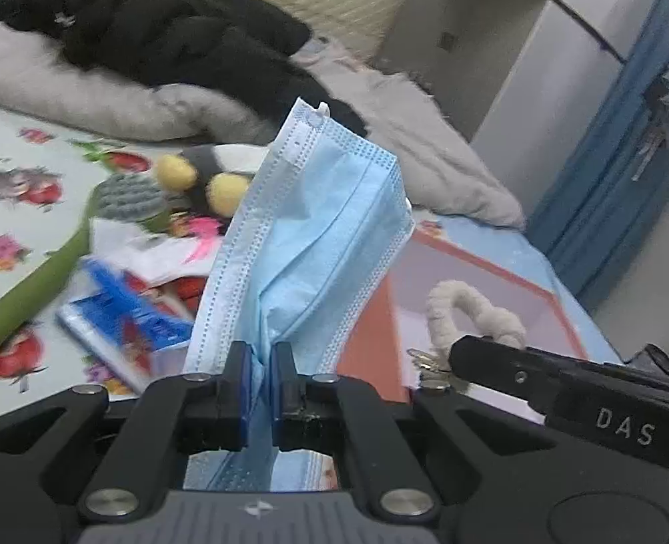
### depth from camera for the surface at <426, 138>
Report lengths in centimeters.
approximately 130 centimeters

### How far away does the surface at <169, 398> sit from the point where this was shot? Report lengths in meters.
approximately 0.09 meters

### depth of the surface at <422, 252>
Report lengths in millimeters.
approximately 675 millimeters

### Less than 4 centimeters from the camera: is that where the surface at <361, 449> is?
no

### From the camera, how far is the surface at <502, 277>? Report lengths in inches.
approximately 27 inches

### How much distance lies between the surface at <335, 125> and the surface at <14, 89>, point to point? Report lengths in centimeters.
approximately 70 centimeters

